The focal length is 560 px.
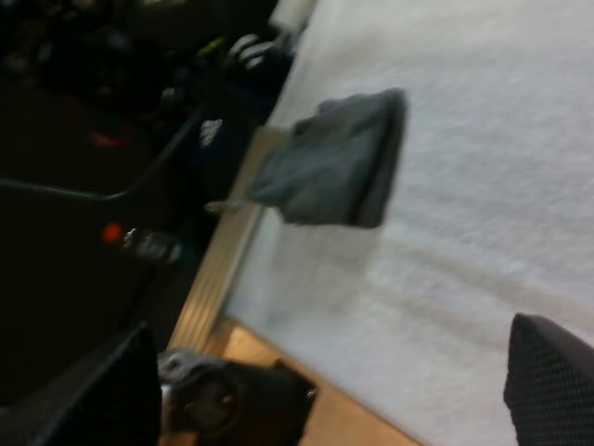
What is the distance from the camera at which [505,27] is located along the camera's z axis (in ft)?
1.757

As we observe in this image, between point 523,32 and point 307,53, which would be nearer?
point 523,32

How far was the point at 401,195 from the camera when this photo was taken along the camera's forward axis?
0.564m

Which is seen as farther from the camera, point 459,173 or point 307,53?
point 307,53

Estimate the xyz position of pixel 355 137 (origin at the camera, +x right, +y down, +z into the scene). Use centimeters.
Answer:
(5.6, -10.1, 60.8)

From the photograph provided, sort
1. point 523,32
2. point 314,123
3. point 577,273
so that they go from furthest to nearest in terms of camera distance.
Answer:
point 314,123
point 523,32
point 577,273

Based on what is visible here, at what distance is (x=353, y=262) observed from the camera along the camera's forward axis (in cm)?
58.6

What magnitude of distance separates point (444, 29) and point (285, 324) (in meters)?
0.361

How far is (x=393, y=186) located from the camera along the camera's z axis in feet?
1.886

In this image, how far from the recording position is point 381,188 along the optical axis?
570mm

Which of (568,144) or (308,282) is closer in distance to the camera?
(568,144)

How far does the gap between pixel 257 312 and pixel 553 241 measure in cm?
36.1

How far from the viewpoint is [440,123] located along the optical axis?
558 millimetres

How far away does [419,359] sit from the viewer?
0.487 meters

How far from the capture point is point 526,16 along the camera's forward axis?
52.2 centimetres

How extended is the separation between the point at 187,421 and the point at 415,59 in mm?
432

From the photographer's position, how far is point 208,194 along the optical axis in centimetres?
86.6

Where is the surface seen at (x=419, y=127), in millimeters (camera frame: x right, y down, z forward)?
(117, -106, 578)

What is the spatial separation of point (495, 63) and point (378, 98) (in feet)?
0.408

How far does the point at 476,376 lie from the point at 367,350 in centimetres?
11.8

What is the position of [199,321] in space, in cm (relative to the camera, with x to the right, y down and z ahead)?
(-13.8, 11.7, 74.4)

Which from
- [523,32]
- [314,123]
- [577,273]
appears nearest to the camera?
[577,273]

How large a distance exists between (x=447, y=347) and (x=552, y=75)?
0.245 m
